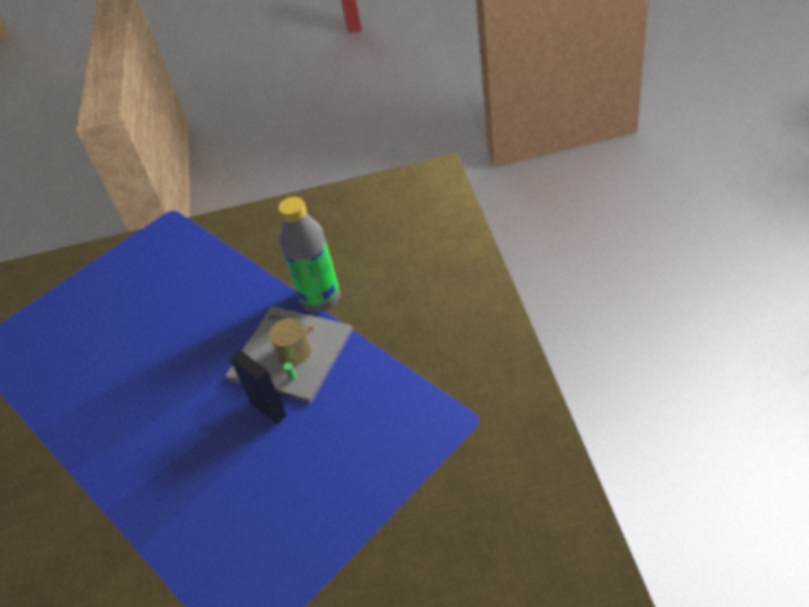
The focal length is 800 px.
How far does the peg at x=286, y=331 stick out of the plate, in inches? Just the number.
1.5
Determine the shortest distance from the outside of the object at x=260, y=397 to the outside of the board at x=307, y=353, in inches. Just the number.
0.3
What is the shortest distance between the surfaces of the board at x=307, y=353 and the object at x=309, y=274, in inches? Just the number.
0.5
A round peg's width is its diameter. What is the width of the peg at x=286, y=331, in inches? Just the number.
1.7
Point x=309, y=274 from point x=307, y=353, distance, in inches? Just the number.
3.8
